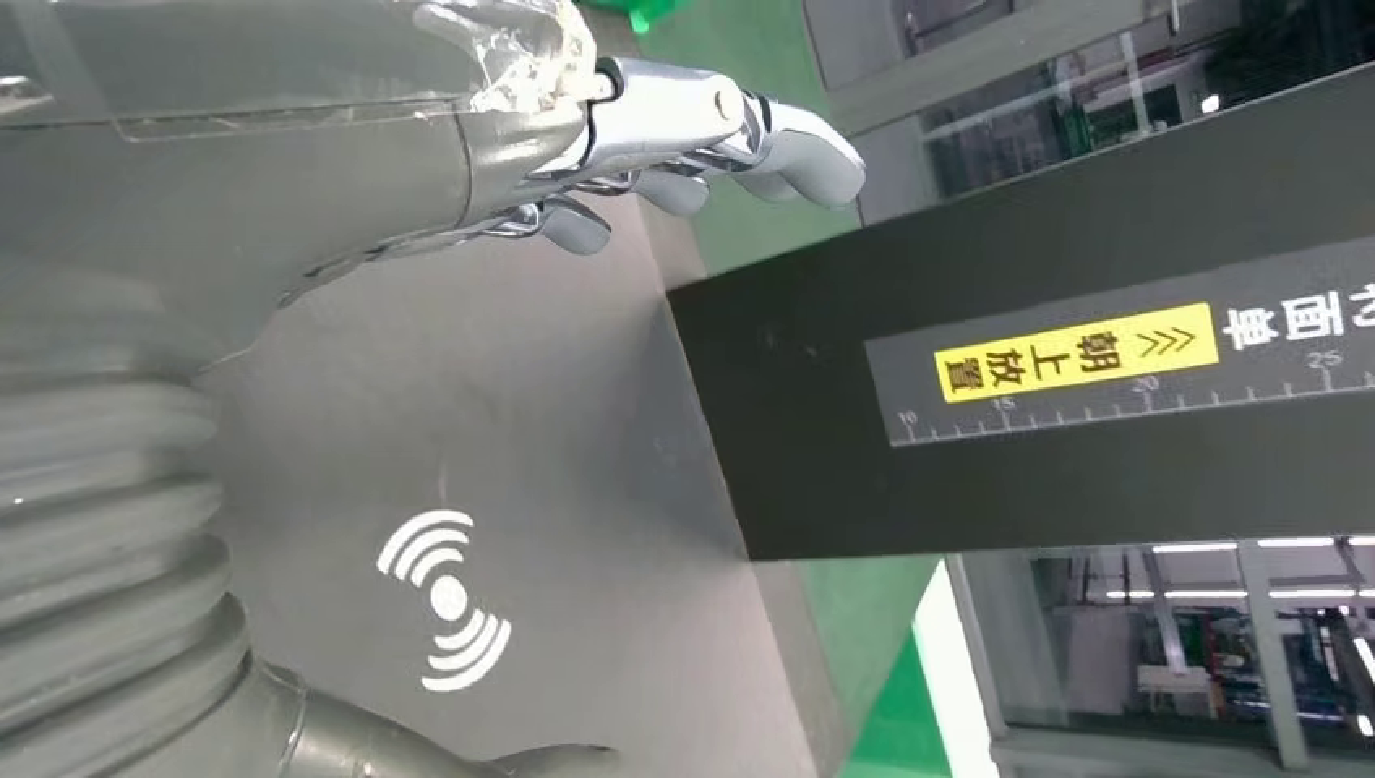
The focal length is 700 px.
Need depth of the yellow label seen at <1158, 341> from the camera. 24.6 centimetres
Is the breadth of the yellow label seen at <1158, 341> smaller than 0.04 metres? Yes
